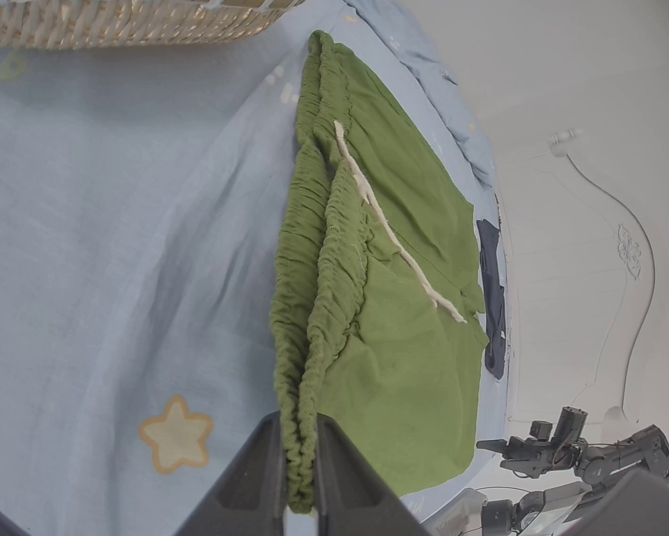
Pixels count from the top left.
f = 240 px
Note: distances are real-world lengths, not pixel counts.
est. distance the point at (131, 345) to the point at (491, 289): 67.3 centimetres
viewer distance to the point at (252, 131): 14.3 centimetres
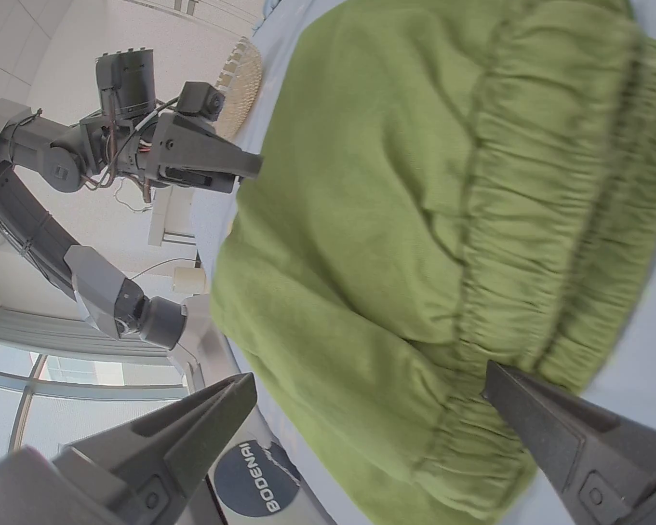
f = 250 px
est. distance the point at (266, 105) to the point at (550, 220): 41.6 centimetres
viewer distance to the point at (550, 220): 6.2 centimetres
